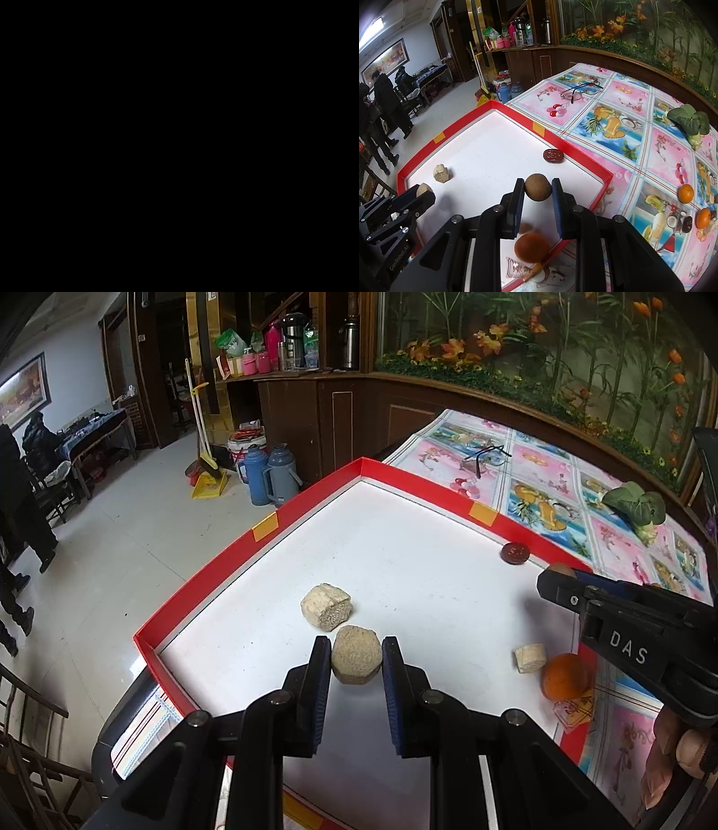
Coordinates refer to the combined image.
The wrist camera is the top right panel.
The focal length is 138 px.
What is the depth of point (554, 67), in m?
1.226
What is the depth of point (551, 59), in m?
1.161
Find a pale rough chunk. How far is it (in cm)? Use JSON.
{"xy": [441, 173], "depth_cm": 16.5}
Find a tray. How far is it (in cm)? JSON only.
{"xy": [583, 155], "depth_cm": 16.7}
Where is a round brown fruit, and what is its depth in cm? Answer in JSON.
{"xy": [538, 190], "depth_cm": 10.7}
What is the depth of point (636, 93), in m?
0.299
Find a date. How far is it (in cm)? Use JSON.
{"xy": [553, 155], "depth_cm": 18.2}
